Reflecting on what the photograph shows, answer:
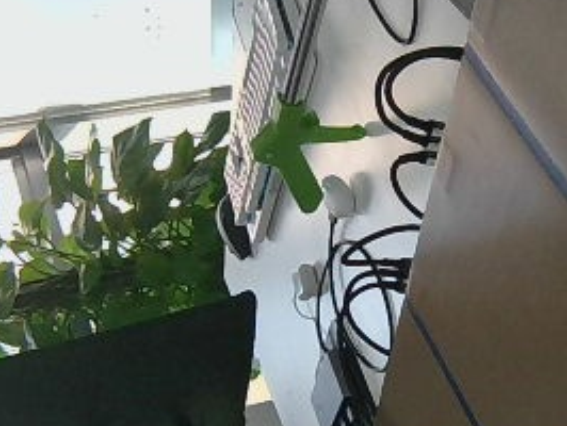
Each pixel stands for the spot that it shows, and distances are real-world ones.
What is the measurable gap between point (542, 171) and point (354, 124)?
1.602ft

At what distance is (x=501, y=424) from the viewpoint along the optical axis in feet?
2.159

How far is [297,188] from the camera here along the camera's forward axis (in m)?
1.016

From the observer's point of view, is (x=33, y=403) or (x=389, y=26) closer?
(x=389, y=26)

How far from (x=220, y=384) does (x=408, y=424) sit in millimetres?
308

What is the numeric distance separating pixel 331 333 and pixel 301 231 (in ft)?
0.483

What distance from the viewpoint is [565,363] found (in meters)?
0.563

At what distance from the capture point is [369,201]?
102.7 centimetres

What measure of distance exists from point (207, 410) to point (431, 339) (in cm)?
42.9

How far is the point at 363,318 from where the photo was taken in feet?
3.364

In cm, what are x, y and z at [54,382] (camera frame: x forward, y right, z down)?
(96.3, -21.5, 16.1)

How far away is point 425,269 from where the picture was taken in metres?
0.737

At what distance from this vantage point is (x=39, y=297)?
306.1 centimetres

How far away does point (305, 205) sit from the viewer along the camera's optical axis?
104.1 centimetres

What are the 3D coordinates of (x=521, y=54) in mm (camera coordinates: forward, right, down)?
(552, 133, -90)

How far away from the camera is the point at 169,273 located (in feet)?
9.911

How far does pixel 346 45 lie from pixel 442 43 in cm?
21.9

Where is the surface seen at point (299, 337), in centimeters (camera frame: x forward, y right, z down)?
(138.0, 2.2, 17.4)

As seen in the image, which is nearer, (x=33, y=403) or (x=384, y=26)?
(x=384, y=26)

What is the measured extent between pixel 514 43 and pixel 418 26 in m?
0.289
